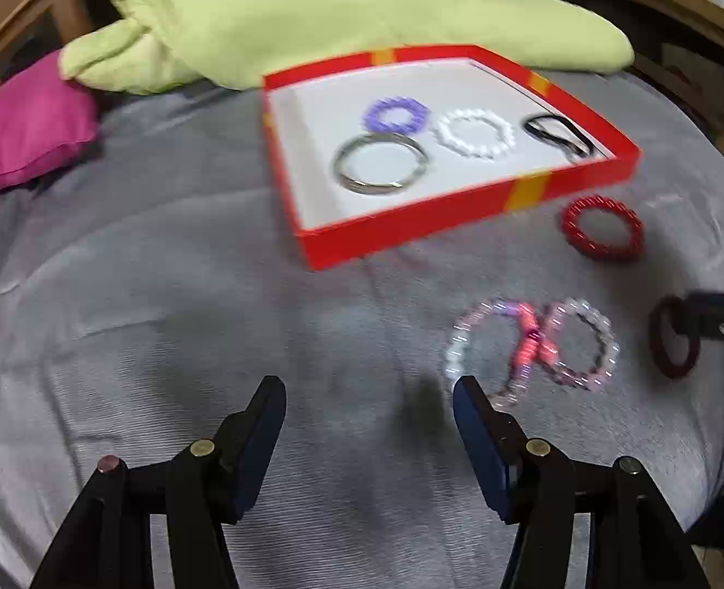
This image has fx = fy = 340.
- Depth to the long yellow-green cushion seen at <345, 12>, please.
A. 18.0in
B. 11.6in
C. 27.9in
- B
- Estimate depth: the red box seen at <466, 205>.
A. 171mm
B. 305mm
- A
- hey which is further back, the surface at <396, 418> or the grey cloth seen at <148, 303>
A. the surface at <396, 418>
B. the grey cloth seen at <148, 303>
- B
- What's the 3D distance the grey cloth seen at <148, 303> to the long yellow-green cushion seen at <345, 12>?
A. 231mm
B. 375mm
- B
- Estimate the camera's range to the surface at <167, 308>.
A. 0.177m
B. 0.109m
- A
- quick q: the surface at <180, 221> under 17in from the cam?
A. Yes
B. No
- A
